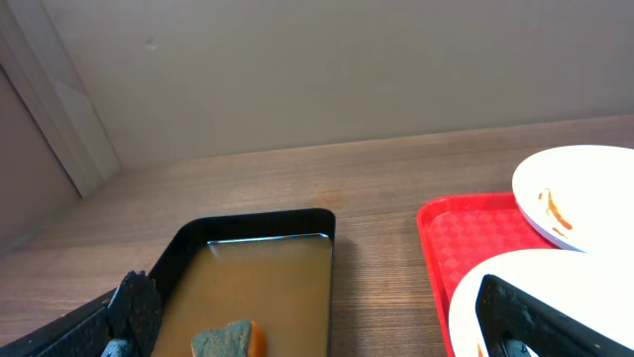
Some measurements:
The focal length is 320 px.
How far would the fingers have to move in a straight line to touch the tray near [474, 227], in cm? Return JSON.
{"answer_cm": 31.4}
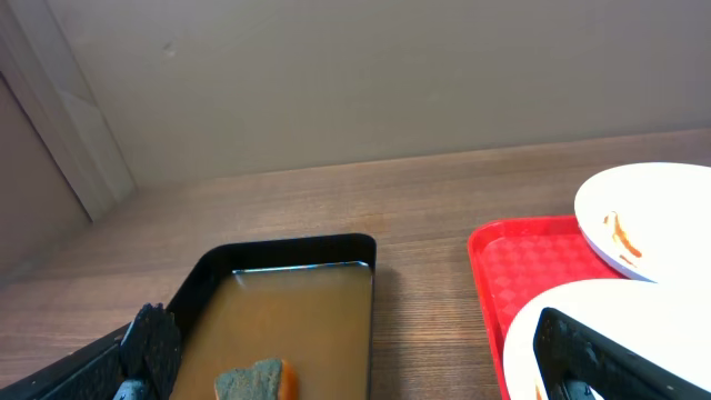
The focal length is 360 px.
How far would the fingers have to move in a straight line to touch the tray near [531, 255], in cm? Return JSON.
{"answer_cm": 31.3}
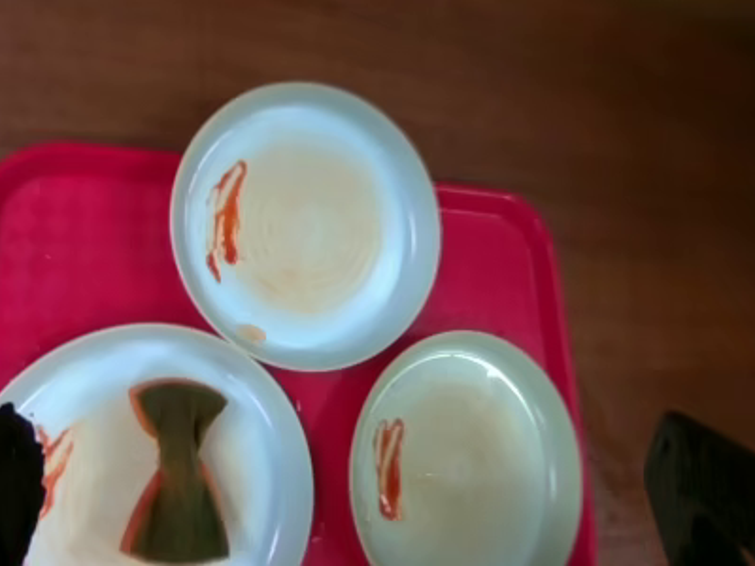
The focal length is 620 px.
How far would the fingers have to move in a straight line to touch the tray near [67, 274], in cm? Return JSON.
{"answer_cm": 29.7}
